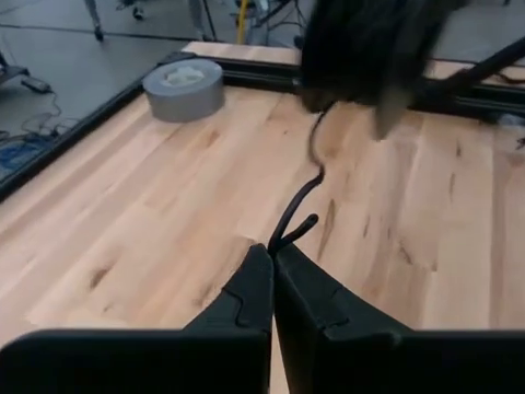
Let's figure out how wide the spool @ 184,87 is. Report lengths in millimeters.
126 mm
